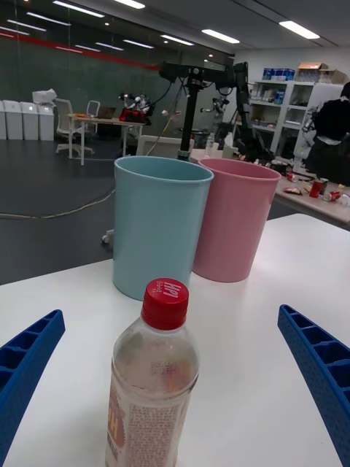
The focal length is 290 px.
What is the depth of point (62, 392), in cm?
32.8
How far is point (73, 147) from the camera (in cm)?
528.5
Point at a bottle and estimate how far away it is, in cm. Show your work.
Location: (152, 379)
Edges: (111, 370), (197, 376)
Apparent size = √((197 − 111)² + (376 − 370)²) = 86 px
Actual size ≈ 6.2 cm
Depth = focal length × actual size ÷ apparent size = 290 × 6.2 ÷ 86 = 20.9 cm
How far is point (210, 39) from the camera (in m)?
6.997
